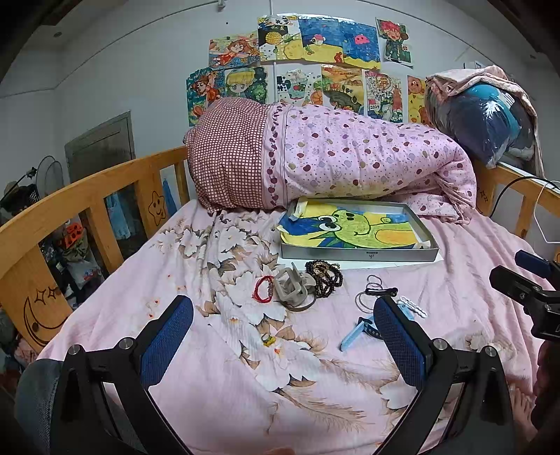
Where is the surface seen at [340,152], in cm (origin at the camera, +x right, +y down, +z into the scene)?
(15.8, -22.3, 53.1)

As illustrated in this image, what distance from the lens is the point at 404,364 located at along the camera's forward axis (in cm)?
6.5

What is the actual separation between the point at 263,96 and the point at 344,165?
859 millimetres

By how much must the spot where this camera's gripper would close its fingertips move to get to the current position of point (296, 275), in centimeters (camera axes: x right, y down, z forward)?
(2.4, 2.6, 19.7)

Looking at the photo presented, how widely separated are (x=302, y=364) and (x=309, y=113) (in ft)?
2.244

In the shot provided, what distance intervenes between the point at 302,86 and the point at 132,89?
116.3 centimetres

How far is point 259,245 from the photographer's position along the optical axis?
17.89 inches

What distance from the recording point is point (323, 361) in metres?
0.211

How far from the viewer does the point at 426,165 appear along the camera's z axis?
47.7 cm

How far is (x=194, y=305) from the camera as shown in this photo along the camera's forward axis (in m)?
0.312

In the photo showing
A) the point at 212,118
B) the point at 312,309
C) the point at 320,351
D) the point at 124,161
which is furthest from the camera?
the point at 124,161

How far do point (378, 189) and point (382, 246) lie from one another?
186 mm

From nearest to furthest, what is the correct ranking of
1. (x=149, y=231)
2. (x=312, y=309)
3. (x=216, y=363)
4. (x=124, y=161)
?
(x=216, y=363) → (x=312, y=309) → (x=149, y=231) → (x=124, y=161)

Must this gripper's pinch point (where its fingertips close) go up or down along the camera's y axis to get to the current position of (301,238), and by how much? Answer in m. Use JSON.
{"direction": "up", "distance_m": 0.028}

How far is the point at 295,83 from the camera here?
3.330 ft

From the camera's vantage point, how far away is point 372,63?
2.999 ft

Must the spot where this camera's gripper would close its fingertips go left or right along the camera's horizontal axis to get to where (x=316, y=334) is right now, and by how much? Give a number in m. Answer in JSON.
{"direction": "right", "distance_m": 0.048}

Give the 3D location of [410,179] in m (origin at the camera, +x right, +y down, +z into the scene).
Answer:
(0.362, -0.159, 0.512)

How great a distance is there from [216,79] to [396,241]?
1.264 m

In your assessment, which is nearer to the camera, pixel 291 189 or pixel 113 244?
pixel 113 244

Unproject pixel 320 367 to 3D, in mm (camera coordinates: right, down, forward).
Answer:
(45, 150, 210)

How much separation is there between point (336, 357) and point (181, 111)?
1.429m

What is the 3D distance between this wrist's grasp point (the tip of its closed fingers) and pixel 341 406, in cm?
16.2

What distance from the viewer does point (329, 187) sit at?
1.834ft

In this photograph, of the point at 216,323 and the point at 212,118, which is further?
the point at 212,118

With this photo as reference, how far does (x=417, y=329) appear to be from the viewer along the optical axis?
70mm

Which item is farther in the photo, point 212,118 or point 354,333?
point 212,118
